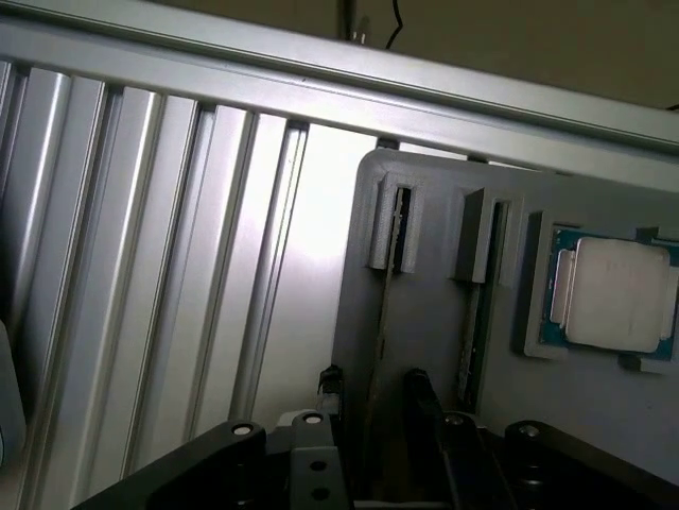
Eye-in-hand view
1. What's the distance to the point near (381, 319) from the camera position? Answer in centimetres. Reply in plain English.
16.7 cm, roughly.
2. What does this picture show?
A black robot gripper is over a grey fixture with slots and a computer processor, which rests on a ridged silver metal surface.
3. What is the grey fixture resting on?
It is resting on a ridged silver metal surface.
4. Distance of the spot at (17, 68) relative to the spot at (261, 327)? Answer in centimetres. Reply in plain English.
Somewhere around 15.1 cm.
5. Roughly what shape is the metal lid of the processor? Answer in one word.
Square
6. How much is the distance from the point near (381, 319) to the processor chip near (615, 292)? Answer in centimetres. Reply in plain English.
Approximately 9.0 cm.
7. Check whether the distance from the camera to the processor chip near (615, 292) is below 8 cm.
No
